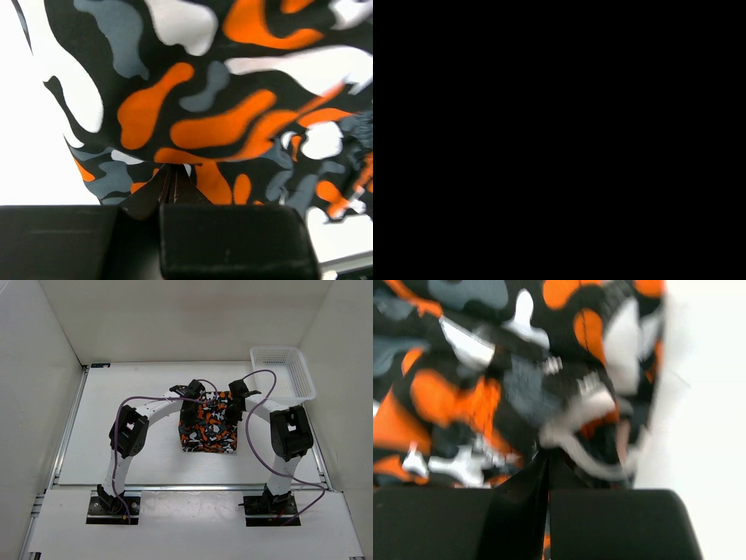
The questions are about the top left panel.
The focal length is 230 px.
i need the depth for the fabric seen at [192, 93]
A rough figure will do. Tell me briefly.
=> I'd estimate 0.10 m.
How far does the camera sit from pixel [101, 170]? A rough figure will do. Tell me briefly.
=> I'd say 0.14 m.
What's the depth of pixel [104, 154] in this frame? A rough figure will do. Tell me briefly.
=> 0.13 m.
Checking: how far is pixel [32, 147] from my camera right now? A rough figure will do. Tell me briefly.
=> Approximately 0.16 m.
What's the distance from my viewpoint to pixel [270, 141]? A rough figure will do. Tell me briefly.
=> It's 0.11 m away.
